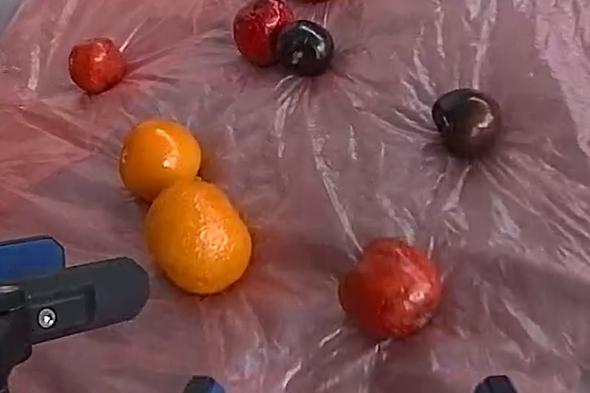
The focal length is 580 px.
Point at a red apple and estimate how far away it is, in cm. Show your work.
Pixel: (391, 287)
Edges: (361, 330), (424, 249)
Size in the image = sqrt((424 - 361)^2 + (330 - 249)^2) = 103 px
True size ≈ 3.4 cm
Distance = focal length * true size / size in the image = 580 * 3.4 / 103 = 19.1 cm
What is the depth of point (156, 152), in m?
0.245
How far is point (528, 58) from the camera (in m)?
0.239
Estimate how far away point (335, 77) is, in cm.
27.0
